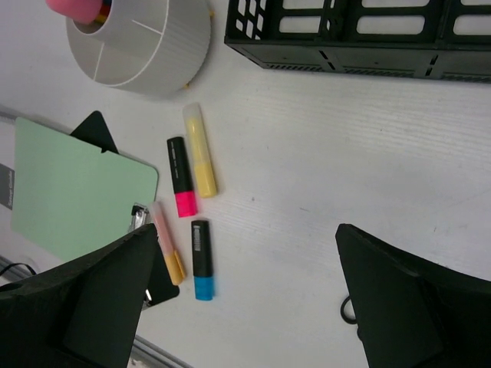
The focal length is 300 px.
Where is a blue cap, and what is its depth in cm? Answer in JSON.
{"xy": [203, 284], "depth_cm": 39.1}
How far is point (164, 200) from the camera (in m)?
0.422
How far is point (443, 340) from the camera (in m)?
0.068
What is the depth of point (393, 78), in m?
0.287
